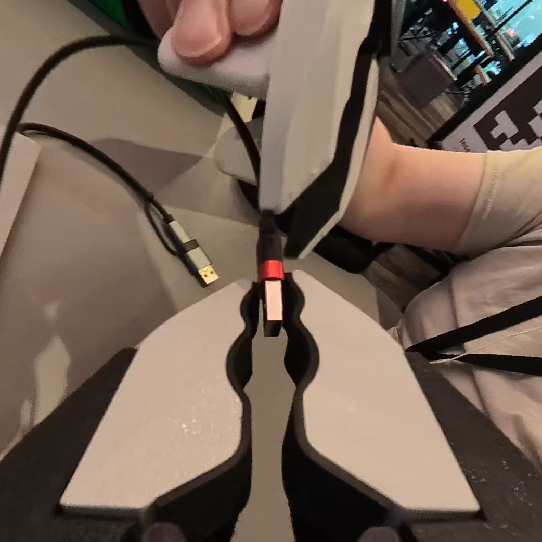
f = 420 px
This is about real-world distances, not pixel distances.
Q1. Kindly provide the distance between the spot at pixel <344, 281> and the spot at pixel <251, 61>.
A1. Roughly 33.6 centimetres.

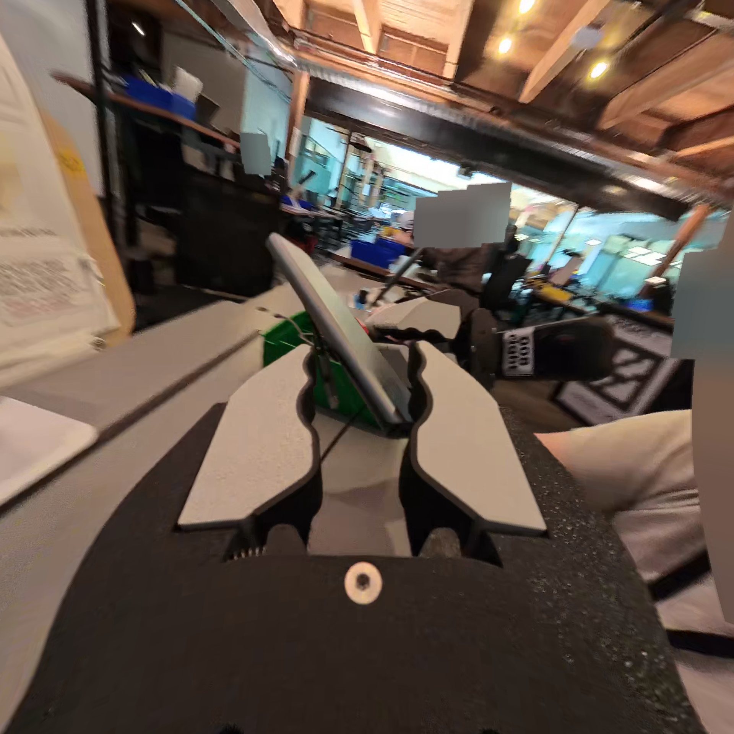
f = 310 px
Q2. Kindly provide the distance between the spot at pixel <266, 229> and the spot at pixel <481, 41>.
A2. Roughly 495.7 centimetres.

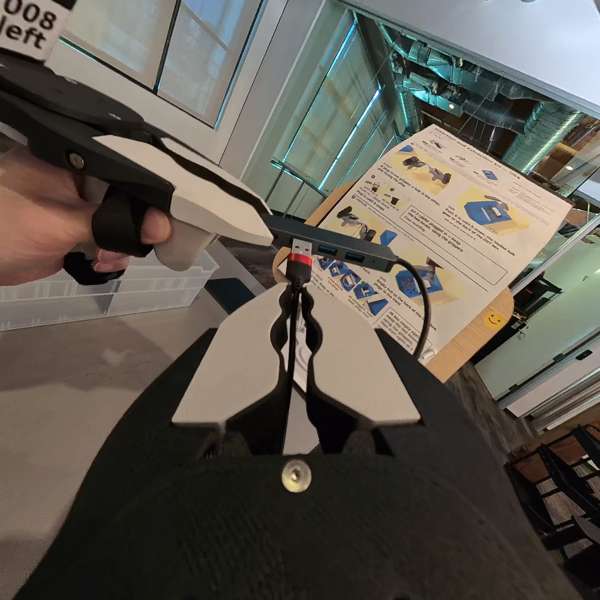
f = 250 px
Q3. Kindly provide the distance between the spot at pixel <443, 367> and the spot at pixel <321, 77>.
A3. Roughly 456.0 centimetres.

